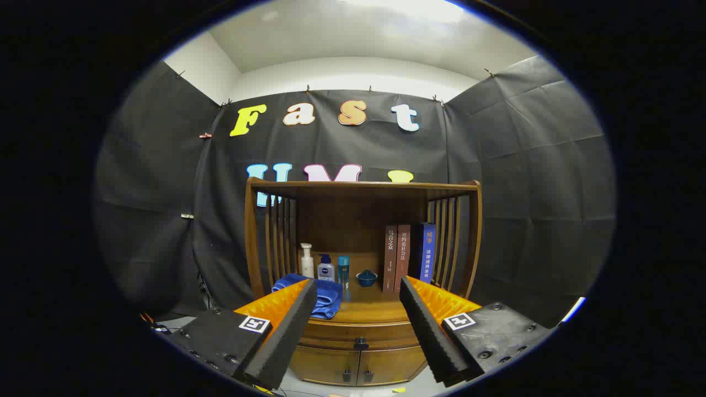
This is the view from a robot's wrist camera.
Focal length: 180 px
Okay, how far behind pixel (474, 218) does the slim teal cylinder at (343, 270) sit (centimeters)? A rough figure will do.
The range offset of the slim teal cylinder at (343, 270) beyond pixel (474, 218) is 21 cm.

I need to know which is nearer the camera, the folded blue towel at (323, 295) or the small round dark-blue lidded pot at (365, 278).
In the depth comparison of the folded blue towel at (323, 295) and the small round dark-blue lidded pot at (365, 278), the closer one is the folded blue towel.

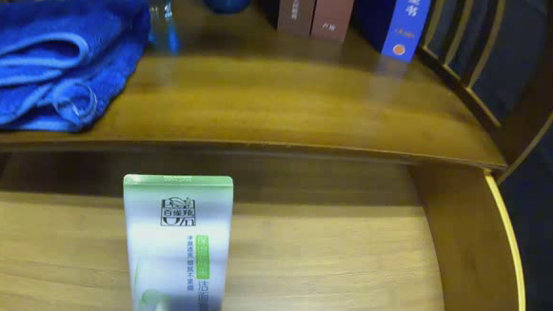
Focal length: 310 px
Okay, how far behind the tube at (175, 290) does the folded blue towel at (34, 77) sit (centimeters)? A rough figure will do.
The range offset of the folded blue towel at (34, 77) beyond the tube at (175, 290) is 4 cm.

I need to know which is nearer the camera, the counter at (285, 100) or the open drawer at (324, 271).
In the depth comparison of the counter at (285, 100) and the open drawer at (324, 271), the closer one is the counter.

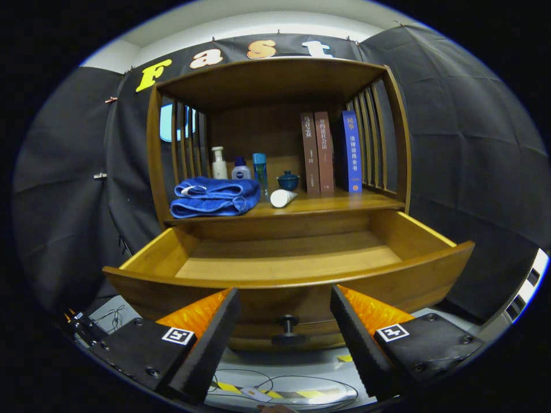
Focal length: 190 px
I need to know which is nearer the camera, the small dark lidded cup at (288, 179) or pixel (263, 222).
In the depth comparison of the small dark lidded cup at (288, 179) and pixel (263, 222), the closer one is pixel (263, 222).

